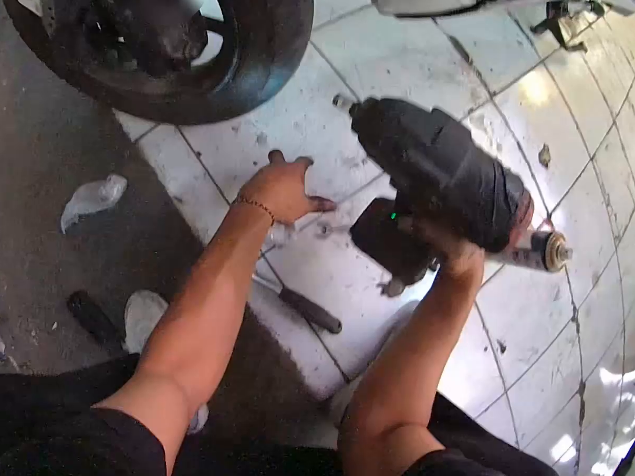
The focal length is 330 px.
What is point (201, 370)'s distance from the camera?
0.950ft

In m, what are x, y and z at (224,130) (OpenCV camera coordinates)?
(-0.155, -0.187, 0.523)

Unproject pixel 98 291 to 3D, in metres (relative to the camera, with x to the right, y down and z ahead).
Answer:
(-0.392, 0.100, 0.485)

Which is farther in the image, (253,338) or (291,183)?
(253,338)

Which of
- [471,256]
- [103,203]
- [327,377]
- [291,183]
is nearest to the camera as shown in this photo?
[471,256]

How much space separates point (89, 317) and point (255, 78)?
50.7cm

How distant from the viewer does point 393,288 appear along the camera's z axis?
571 mm

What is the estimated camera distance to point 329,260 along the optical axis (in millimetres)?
552

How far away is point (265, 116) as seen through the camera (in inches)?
21.08

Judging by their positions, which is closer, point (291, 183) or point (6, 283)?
point (291, 183)

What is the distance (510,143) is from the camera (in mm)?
626

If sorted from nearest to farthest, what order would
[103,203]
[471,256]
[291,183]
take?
[471,256] → [291,183] → [103,203]

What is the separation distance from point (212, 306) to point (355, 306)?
1.025 feet

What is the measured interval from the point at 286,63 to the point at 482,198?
24.6 centimetres

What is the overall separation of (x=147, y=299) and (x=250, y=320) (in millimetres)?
182

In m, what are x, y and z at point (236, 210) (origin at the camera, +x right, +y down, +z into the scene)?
(-0.092, -0.032, 0.362)

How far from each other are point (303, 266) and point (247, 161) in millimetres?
203

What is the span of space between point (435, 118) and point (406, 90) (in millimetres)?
408

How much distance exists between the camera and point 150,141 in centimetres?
50.3

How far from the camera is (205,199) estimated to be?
524 millimetres

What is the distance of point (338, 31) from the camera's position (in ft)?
1.80

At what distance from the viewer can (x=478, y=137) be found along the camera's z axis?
0.60 metres

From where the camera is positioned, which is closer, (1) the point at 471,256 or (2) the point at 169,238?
(1) the point at 471,256
